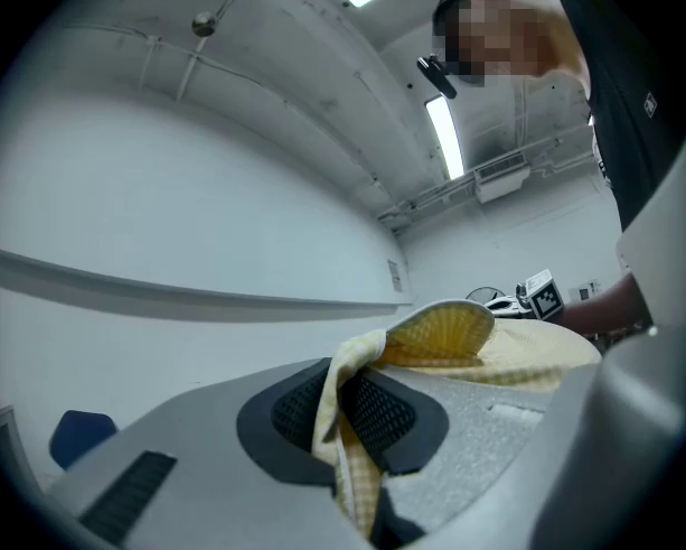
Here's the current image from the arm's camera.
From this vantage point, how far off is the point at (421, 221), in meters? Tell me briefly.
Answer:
3.33 m from the camera.
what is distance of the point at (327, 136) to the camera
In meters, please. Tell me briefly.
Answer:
1.45 m, roughly.
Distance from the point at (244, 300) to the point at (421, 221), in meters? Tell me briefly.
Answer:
About 3.53 m.
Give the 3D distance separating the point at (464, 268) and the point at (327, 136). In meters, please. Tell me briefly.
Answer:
About 3.01 m apart.
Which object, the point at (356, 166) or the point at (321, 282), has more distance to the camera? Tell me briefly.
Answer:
The point at (356, 166), I'd say.
